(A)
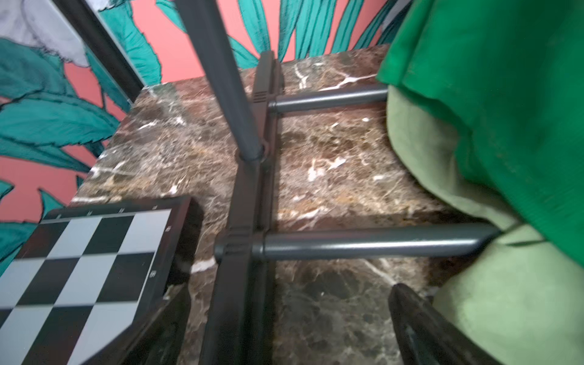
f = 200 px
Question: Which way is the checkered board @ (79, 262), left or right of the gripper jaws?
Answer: Left.

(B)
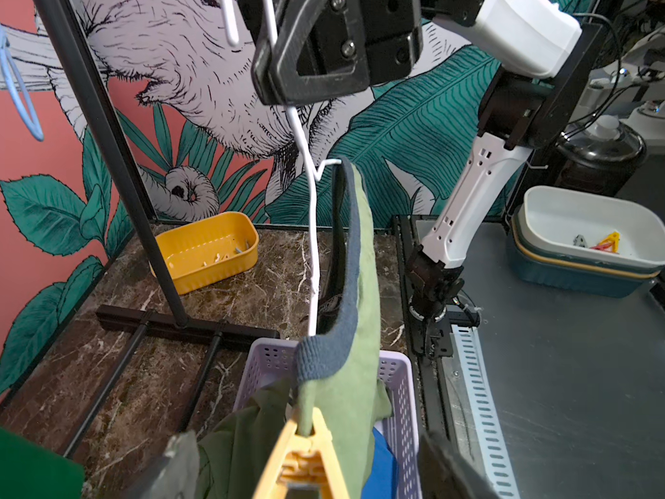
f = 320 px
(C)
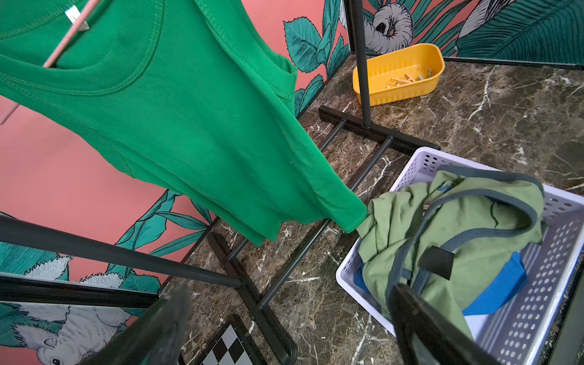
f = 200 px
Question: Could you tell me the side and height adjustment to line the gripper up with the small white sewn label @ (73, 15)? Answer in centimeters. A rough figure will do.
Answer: 20 cm left; 13 cm up.

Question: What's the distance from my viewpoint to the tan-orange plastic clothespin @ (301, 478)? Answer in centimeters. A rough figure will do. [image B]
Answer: 10 cm.

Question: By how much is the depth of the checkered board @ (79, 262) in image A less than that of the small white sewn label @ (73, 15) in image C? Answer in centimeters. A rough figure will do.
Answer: 3 cm.

